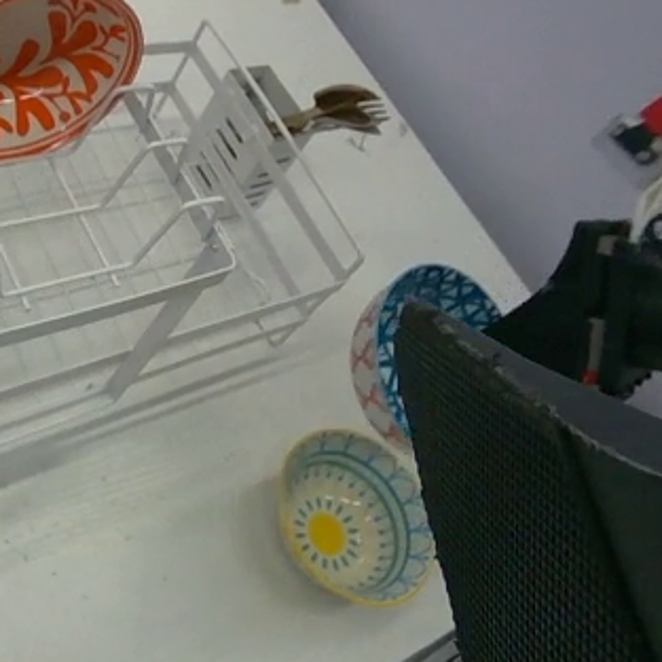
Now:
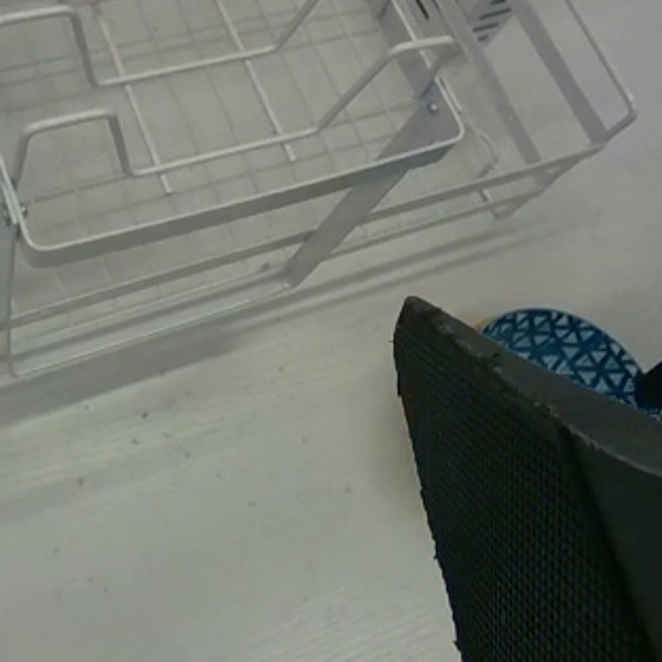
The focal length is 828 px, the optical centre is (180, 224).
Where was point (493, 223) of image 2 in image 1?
[269, 349]
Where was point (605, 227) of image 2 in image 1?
hidden
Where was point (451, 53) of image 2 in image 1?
[227, 213]
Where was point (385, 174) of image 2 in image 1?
[184, 292]
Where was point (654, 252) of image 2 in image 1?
hidden
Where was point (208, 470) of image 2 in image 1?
[45, 569]
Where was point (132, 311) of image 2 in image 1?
out of view
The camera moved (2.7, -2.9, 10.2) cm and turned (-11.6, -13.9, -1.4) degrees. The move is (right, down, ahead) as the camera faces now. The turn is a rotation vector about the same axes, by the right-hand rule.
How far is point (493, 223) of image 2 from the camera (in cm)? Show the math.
In image 1: (269, 349)
Lens distortion: small
Without the rotation = (269, 349) rotated by (11.6, 13.9, 1.4) degrees = (479, 187)
Parallax in y = 187 − 223 = -36 px
Pixels from centre = 187 − 224 = -37 px
Depth = (focal length × move down − pixels from centre × move ahead) / parallax = (828 × (-2.9) − (-37) × 10.2) / (-36) = (-2401.2 − (-377.4)) / (-36) = -2023.8 / (-36) = 56.2 cm
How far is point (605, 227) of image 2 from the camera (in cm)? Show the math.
In image 1: hidden, so can't triangulate
Depth ≈ 57.8 cm
